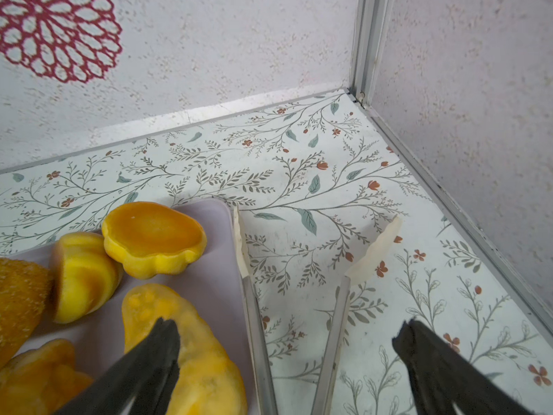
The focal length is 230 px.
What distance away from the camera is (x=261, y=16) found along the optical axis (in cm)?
36.3

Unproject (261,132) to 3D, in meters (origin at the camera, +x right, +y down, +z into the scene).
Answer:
(-0.023, -0.115, 0.383)

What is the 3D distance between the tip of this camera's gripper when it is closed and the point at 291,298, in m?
0.139

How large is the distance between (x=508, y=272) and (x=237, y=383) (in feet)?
1.043

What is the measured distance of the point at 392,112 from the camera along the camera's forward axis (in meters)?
0.409

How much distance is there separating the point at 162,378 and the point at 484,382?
0.103 m

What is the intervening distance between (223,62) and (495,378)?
0.500 metres

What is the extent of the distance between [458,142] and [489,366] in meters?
0.243

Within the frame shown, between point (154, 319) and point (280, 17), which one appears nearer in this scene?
point (154, 319)

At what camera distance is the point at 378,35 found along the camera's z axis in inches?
15.10

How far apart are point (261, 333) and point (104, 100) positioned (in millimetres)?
431

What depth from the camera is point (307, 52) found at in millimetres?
416

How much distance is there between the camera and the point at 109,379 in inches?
2.71

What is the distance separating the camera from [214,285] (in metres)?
0.246

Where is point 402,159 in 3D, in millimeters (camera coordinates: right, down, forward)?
(183, -65, 320)

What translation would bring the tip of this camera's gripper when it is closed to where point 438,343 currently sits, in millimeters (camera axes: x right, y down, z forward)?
(49, -5, -20)

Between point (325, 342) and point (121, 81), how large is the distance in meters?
0.460

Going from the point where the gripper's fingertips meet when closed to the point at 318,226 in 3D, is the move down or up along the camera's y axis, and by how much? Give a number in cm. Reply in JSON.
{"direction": "up", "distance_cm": 2.8}

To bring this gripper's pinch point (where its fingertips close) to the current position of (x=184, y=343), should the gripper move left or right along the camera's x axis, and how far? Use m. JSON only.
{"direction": "left", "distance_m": 0.075}

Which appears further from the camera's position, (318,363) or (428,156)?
(428,156)

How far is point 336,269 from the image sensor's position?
0.239 metres

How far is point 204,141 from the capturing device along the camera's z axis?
388 millimetres

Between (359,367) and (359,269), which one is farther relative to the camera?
(359,269)

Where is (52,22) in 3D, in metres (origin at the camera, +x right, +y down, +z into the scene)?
(-0.294, -0.229, 0.326)

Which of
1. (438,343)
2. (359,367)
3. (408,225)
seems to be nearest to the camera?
(438,343)

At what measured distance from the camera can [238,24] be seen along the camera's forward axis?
36.5 centimetres

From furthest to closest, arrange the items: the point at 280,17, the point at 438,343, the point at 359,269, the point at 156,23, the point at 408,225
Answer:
the point at 280,17 → the point at 156,23 → the point at 408,225 → the point at 359,269 → the point at 438,343
